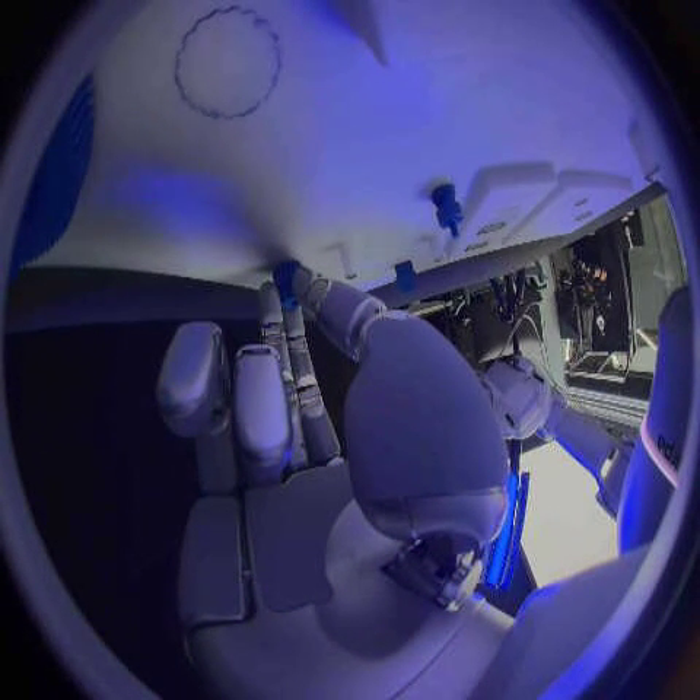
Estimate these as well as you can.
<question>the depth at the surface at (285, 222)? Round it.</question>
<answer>8 cm</answer>
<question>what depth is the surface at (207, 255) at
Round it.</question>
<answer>8 cm</answer>
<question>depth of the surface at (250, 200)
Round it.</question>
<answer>6 cm</answer>
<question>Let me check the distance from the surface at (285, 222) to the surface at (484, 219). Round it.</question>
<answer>13 cm</answer>
